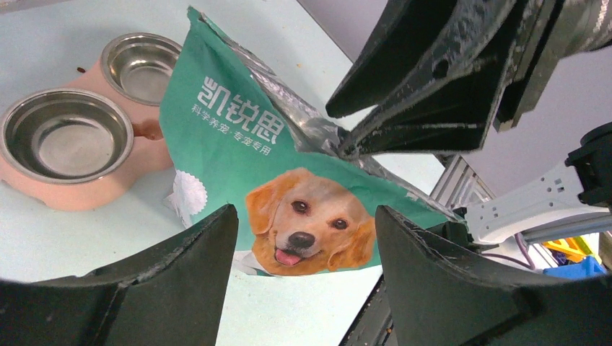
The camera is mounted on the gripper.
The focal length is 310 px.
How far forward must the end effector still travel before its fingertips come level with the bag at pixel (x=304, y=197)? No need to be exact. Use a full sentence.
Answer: In the pointing direction, the distance still to close between the jaws and the bag at pixel (x=304, y=197) is 56 mm.
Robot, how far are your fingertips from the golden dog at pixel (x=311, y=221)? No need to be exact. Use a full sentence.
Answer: The gap from the gripper tips to the golden dog at pixel (x=311, y=221) is around 102 mm.
